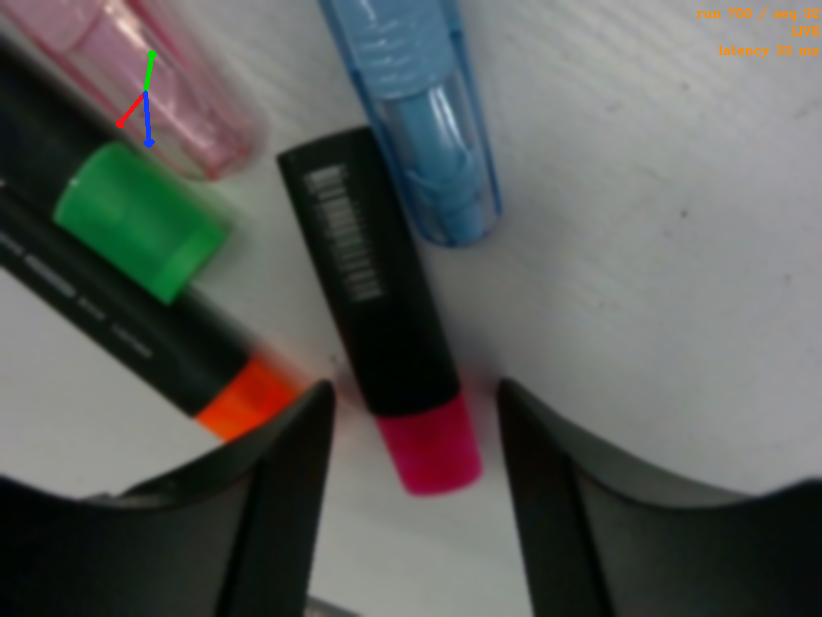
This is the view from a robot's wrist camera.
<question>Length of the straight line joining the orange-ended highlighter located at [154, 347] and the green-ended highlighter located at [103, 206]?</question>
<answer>~39 millimeters.</answer>
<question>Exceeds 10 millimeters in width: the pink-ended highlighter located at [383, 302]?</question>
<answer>Yes.</answer>
